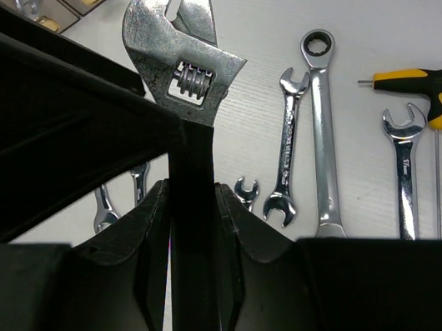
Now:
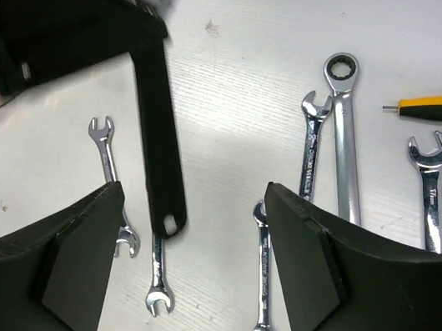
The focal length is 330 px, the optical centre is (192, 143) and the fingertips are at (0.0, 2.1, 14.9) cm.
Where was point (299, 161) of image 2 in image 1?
[278, 137]
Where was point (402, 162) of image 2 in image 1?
[377, 134]
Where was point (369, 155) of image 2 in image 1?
[346, 128]
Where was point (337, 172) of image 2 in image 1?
[315, 146]
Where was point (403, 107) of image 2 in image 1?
[377, 80]
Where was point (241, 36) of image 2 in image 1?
[219, 15]
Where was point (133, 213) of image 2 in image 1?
[116, 195]
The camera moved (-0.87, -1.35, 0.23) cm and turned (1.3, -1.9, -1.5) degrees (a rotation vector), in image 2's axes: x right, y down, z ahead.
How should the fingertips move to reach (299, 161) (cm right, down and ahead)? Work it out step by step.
Match in image 1: (278, 137)
Lens distortion: small
With the camera's turn undone = (278, 137) rotated by (-1.3, 1.9, 1.5) degrees = (290, 147)
Shift in y = 147 - 161 = -14 px
Pixels from centre = 147 - 143 = 4 px
Depth = (focal length * move down - pixels from centre * move ahead) / shift = (330 * (-1.35) - 4 * 0.23) / (-14) = (-445.5 - 0.92) / (-14) = -446.42 / (-14) = 31.9 cm
Right of the camera: about 10.5 cm
Down from the camera: about 1.7 cm
From the fingertips = (right, down, depth) - fingertips = (10.5, 1.7, 31.9) - (0.0, 2.1, 14.9) = (10.5, -0.4, 17.0) cm
Would the fingertips close on that exact spot? no
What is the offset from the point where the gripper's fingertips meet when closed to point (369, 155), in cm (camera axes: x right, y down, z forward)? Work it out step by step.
Match in image 1: (346, 128)
Lens distortion: small
With the camera's turn undone = (346, 128) rotated by (-1.3, 1.9, 1.5) degrees = (360, 140)
Shift in y = 140 - 155 = -15 px
Pixels from centre = 140 - 143 = -3 px
Depth = (focal length * move down - pixels from centre * move ahead) / shift = (330 * (-1.35) - (-3) * 0.23) / (-15) = (-445.5 - (-0.69)) / (-15) = -444.81 / (-15) = 29.7 cm
Right of the camera: about 16.2 cm
Down from the camera: about 1.1 cm
From the fingertips = (right, down, depth) - fingertips = (16.2, 1.1, 29.7) - (0.0, 2.1, 14.9) = (16.2, -1.0, 14.8) cm
Would the fingertips close on that exact spot? no
